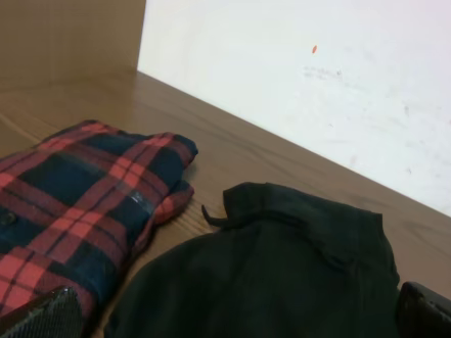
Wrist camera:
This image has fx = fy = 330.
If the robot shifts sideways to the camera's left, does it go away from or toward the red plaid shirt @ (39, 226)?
Toward
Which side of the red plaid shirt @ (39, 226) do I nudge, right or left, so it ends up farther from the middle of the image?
Right
